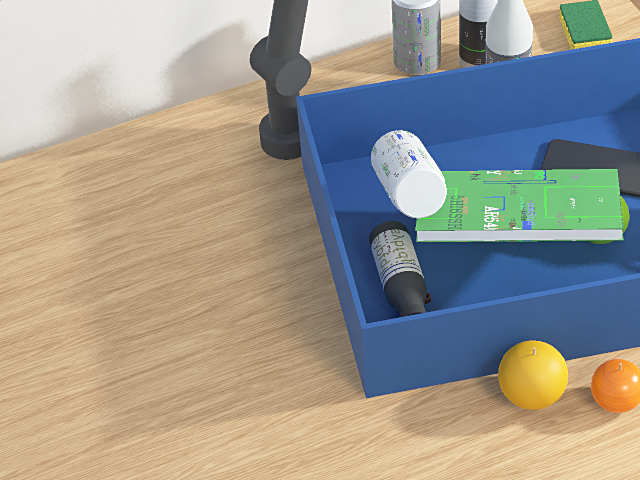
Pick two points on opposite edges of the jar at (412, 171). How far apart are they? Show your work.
True span ≈ 6.5 cm
Edges: (384, 188), (432, 160)
Span in pixels = √((432 − 384)² + (188 − 160)²) = 56 px
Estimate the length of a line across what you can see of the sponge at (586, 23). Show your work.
True span ≈ 6.0 cm
Edges: (563, 27), (605, 20)
Span in pixels = √((605 − 563)² + (27 − 20)²) = 43 px
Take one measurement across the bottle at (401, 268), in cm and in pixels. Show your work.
True span ≈ 4.9 cm
Edges: (379, 275), (418, 263)
Span in pixels = √((418 − 379)² + (275 − 263)²) = 41 px
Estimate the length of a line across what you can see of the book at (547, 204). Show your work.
True span ≈ 20.9 cm
Edges: (441, 206), (620, 204)
Span in pixels = √((620 − 441)² + (206 − 204)²) = 179 px
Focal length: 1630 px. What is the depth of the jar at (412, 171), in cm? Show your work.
Distance from the camera = focal length × true span ÷ span in pixels = 1630 × 6.5 ÷ 56 = 189.2 cm
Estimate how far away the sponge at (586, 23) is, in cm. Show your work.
Distance from the camera = focal length × true span ÷ span in pixels = 1630 × 6.0 ÷ 43 = 227.4 cm
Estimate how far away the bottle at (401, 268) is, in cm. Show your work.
Distance from the camera = focal length × true span ÷ span in pixels = 1630 × 4.9 ÷ 41 = 194.8 cm
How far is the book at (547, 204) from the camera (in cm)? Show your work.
Distance from the camera = focal length × true span ÷ span in pixels = 1630 × 20.9 ÷ 179 = 190.3 cm
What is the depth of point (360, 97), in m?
2.066
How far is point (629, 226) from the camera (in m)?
2.023
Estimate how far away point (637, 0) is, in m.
3.656
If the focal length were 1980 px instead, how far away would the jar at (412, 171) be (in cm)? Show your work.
Distance from the camera = focal length × true span ÷ span in pixels = 1980 × 6.5 ÷ 56 = 229.8 cm
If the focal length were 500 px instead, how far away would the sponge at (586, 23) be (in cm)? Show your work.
Distance from the camera = focal length × true span ÷ span in pixels = 500 × 6.0 ÷ 43 = 69.8 cm
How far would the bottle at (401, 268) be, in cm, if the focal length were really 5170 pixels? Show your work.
Distance from the camera = focal length × true span ÷ span in pixels = 5170 × 4.9 ÷ 41 = 617.9 cm
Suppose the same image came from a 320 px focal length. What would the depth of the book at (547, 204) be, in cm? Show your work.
Distance from the camera = focal length × true span ÷ span in pixels = 320 × 20.9 ÷ 179 = 37.4 cm
